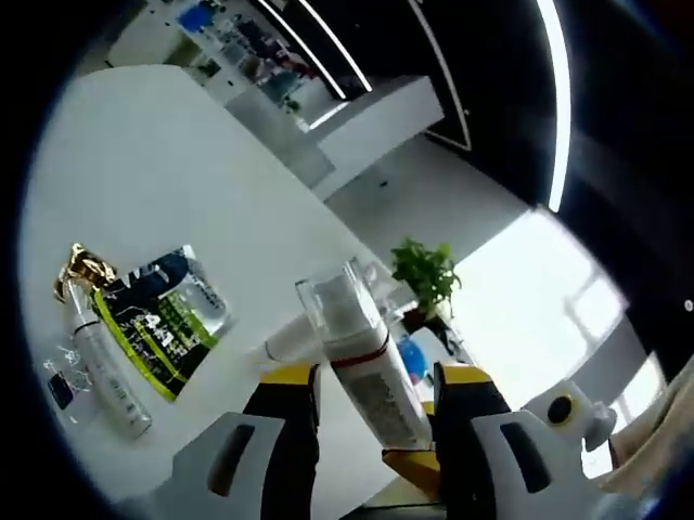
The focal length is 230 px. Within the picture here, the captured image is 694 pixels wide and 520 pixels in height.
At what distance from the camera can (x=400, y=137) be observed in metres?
2.576

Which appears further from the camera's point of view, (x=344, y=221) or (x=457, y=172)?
(x=344, y=221)

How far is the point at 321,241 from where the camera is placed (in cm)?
76.5

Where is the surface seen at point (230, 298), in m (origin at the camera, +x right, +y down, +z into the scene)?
(-0.183, 0.042, 0.258)

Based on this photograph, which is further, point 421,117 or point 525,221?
point 421,117

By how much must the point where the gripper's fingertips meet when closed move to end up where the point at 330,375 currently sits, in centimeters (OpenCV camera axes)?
(-6.3, 12.7, 21.7)

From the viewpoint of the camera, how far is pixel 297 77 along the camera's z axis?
9.095ft

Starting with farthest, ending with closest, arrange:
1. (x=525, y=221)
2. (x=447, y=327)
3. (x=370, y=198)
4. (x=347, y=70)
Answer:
(x=347, y=70) → (x=370, y=198) → (x=525, y=221) → (x=447, y=327)

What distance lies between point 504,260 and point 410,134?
1.923 metres

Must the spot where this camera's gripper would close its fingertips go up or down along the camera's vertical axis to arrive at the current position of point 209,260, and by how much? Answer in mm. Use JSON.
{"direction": "up", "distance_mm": 58}

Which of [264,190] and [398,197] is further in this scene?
[398,197]

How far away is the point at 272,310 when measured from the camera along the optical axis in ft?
1.065

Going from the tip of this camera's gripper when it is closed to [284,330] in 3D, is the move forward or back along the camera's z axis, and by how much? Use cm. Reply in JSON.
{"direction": "forward", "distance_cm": 9.7}

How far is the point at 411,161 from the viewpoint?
3.198 metres

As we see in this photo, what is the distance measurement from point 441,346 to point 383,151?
266.2cm

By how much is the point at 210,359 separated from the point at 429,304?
89.1 centimetres

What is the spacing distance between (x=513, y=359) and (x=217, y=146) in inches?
98.97

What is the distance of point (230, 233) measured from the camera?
33.5cm

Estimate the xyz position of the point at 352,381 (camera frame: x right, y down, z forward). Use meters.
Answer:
(-0.008, 0.050, 0.090)

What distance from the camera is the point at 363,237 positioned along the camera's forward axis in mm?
3035

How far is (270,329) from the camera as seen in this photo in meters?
0.294

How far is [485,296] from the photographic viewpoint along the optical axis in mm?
2129

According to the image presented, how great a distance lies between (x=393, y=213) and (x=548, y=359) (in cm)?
252.8

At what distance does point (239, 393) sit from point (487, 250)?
254.4 centimetres

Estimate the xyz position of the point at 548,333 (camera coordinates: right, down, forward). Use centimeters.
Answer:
(172.6, 65.0, 167.1)

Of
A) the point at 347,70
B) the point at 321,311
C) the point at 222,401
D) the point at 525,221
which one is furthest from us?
the point at 347,70

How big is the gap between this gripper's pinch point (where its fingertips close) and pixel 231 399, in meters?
0.164
